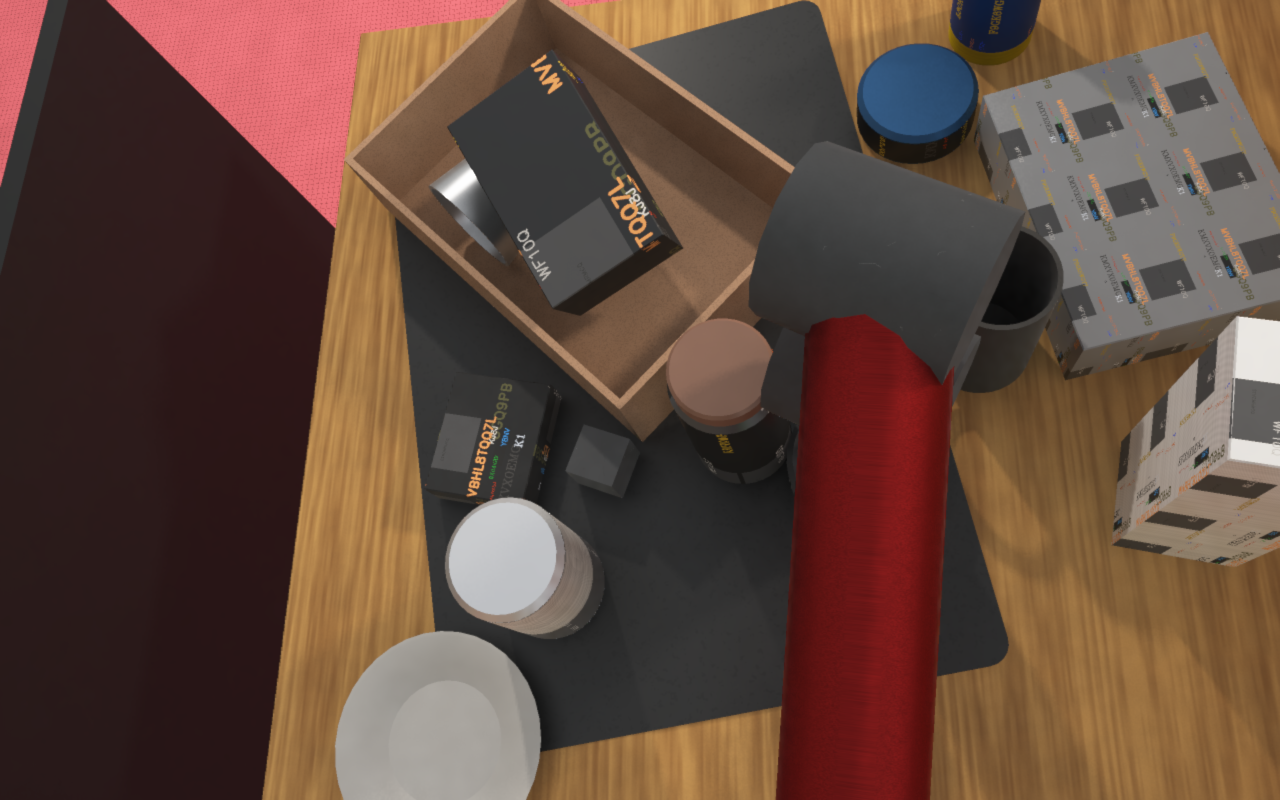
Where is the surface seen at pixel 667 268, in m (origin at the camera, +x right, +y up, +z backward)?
(0.021, 0.098, -0.738)

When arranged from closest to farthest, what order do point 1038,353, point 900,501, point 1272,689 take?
1. point 900,501
2. point 1272,689
3. point 1038,353

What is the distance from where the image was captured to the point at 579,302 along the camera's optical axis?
66.5 cm

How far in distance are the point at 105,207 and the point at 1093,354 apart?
78.8cm

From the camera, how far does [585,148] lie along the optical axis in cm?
63.6

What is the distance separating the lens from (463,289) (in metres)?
0.77

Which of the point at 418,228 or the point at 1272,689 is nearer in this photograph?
the point at 1272,689

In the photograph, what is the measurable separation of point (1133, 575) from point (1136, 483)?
0.224 ft

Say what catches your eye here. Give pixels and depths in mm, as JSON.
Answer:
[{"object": "can", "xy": [523, 570], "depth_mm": 574}, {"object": "box", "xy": [1141, 201], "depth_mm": 629}]

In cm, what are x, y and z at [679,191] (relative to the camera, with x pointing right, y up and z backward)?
(3.0, 16.0, -75.7)

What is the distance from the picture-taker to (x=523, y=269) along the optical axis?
76.2 centimetres

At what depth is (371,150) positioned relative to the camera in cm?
74.7

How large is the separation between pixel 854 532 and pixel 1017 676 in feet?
1.03

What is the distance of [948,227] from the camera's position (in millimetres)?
353

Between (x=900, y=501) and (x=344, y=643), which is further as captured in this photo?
(x=344, y=643)

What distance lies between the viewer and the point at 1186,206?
0.62 metres

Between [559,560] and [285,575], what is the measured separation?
24.90 inches

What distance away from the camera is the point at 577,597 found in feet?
2.02
